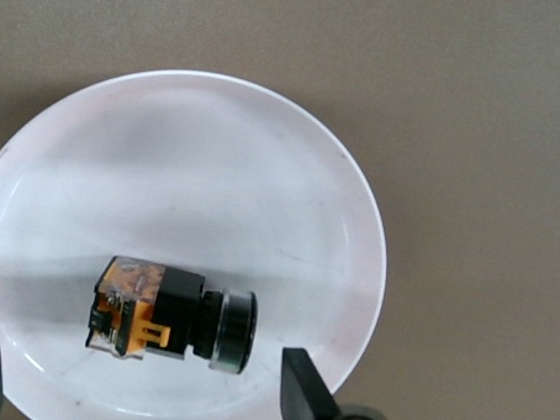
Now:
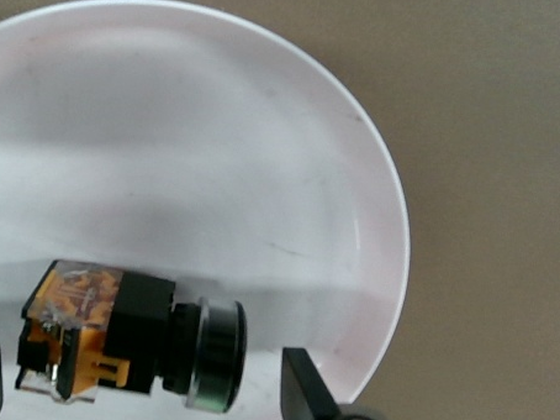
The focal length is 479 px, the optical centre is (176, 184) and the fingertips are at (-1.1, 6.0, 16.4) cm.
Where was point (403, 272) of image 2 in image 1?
[381, 276]
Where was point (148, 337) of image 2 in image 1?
[184, 311]
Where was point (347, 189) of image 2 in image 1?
[338, 211]
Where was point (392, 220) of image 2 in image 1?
[373, 237]
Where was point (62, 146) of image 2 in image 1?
[124, 171]
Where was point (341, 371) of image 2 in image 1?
[335, 354]
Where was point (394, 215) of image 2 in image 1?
[374, 233]
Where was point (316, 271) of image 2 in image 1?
[315, 273]
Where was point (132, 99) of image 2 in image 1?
[177, 138]
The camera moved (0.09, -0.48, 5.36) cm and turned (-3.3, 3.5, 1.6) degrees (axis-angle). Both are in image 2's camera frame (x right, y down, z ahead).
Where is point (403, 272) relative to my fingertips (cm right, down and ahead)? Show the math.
Match in image 1: (381, 276)
Lens distortion: small
With the camera's turn undone = (381, 276) rotated by (3.3, -3.5, -1.6) degrees = (348, 241)
Shift in x = 348 − 403 = -55 px
Pixels from centre = 348 − 176 = 172 px
Depth = (focal length × move right − pixels from centre × move ahead) ÷ shift = (479 × 0.09 − 172 × 5.36) ÷ (-55) = (43.11 − 921.92) ÷ (-55) = -878.81 ÷ (-55) = 16.0 cm
Right of the camera = (x − centre x) × depth ÷ focal length = (403 − 176) × 16.0 ÷ 479 = 7.6 cm
Down from the camera = (y − centre y) × depth ÷ focal length = (272 − 184) × 16.0 ÷ 479 = 2.9 cm
From the fingertips = (right, down, depth) − fingertips = (7.6, 2.9, 16.0) − (-1.1, 6.0, 16.4) = (8.7, -3.1, -0.4) cm
Would closing now pinch that exact spot? no
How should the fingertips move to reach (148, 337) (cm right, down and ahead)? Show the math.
Match in image 1: (184, 311)
Lens distortion: small
With the camera's turn undone = (184, 311) rotated by (3.3, -3.5, -1.6) degrees = (158, 282)
Shift in y = 282 − 337 = -55 px
Pixels from centre = 282 − 184 = 98 px
Depth = (focal length × move down − pixels from centre × move ahead) ÷ shift = (479 × (-0.48) − 98 × 5.36) ÷ (-55) = (-229.92 − 525.28) ÷ (-55) = -755.2 ÷ (-55) = 13.7 cm
Right of the camera = (x − centre x) × depth ÷ focal length = (148 − 176) × 13.7 ÷ 479 = -0.8 cm
Down from the camera = (y − centre y) × depth ÷ focal length = (337 − 184) × 13.7 ÷ 479 = 4.4 cm
From the fingertips = (right, down, depth) − fingertips = (-0.8, 4.4, 13.7) − (-1.1, 6.0, 16.4) = (0.3, -1.6, -2.7) cm
Would closing now pinch that exact spot? no
